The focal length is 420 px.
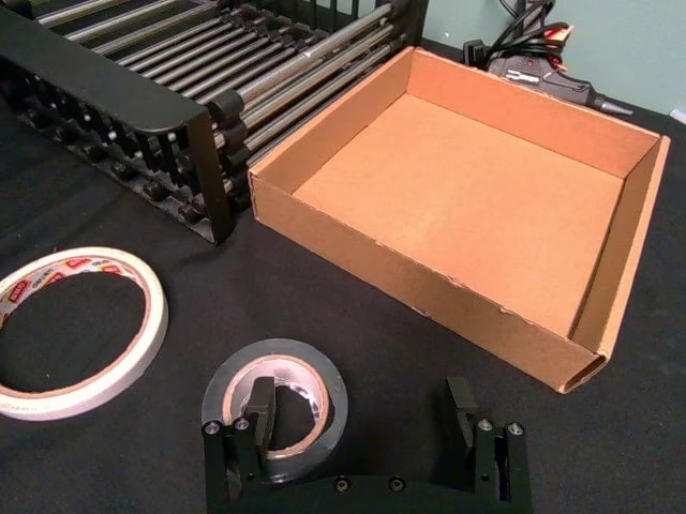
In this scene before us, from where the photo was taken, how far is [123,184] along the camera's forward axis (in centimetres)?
27.8

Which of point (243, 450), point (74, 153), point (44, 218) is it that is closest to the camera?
point (243, 450)

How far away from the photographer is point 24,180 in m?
0.28

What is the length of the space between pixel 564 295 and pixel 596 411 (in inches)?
2.70

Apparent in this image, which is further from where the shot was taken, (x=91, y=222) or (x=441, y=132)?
(x=441, y=132)

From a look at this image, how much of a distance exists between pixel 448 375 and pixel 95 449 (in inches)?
6.44

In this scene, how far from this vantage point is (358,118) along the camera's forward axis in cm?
31.6

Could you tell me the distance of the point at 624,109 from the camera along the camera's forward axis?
351mm

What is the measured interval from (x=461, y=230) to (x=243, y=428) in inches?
7.17

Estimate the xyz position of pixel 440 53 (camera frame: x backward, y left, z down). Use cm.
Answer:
(-42.8, -9.6, -21.5)

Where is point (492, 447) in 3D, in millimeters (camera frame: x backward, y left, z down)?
(-150, -53, 66)

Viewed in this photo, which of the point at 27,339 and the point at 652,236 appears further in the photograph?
the point at 652,236

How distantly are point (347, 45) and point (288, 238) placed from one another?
14.2cm

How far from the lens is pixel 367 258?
22.6 centimetres

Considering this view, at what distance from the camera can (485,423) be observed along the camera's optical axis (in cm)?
15.7

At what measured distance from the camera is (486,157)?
1.051 ft

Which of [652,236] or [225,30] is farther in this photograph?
[225,30]

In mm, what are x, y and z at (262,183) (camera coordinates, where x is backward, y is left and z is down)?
(-236, 47, -45)

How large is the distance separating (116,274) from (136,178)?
78mm

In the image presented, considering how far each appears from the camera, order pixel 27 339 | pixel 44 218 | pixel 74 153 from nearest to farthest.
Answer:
pixel 27 339 < pixel 44 218 < pixel 74 153

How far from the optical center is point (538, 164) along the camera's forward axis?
320mm

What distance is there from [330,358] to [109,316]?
11.9 centimetres

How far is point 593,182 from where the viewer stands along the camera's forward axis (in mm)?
310
